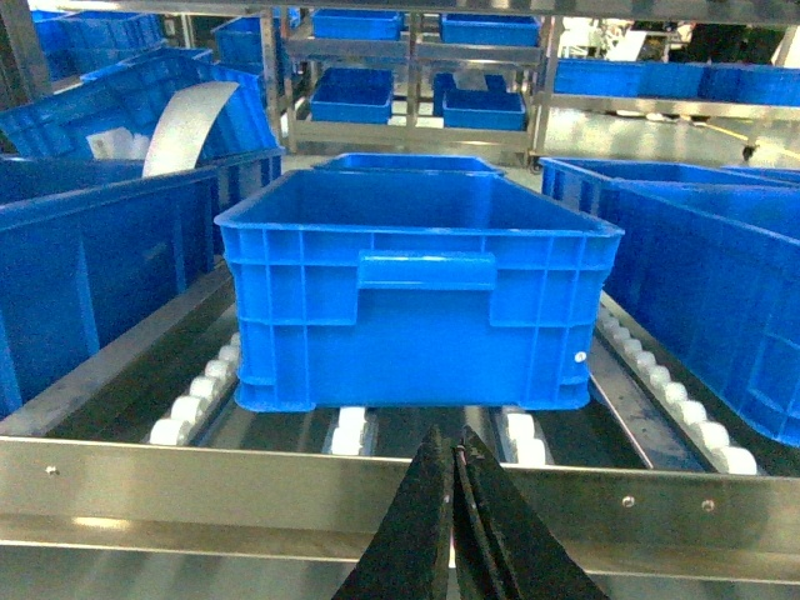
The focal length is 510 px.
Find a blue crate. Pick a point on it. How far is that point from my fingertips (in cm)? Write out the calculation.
Where the fingertips would meet: pixel (454, 426), depth ≈ 10.0 cm
Blue crate: pixel (451, 293), depth ≈ 39.1 cm
Ahead = object depth - fingertip depth = 39.1 - 10.0 = 29.1 cm
Right of the fingertips ≈ 2.3 cm
Down from the fingertips ≈ -3.8 cm
Distance = √(ahead² + right² + down²) = √(29.1² + 2.3² + (-3.8)²) = 29.4 cm
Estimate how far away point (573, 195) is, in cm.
94.5
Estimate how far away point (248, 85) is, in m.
1.001
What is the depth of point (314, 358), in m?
0.409
